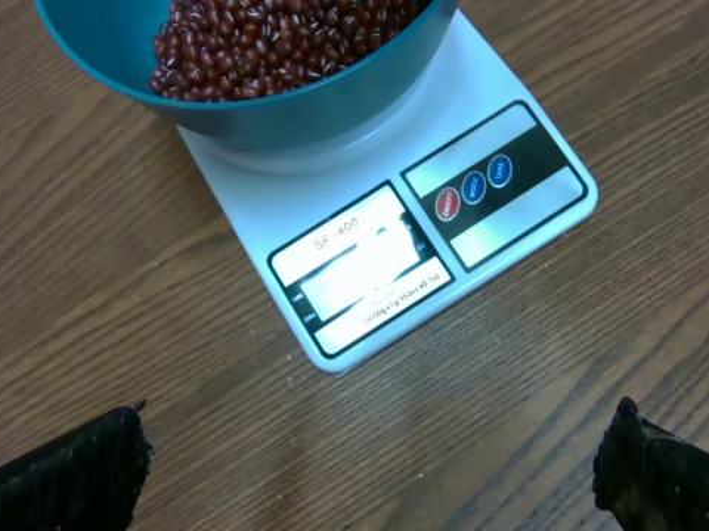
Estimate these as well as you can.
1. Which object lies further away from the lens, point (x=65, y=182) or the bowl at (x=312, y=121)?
point (x=65, y=182)
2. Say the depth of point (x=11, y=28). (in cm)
31.2 cm
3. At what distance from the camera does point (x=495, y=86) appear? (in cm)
22.3 cm
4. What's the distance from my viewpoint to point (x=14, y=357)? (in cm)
25.3 cm
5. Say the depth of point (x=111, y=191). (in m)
0.268 m
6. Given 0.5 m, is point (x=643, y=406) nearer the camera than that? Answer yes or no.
yes
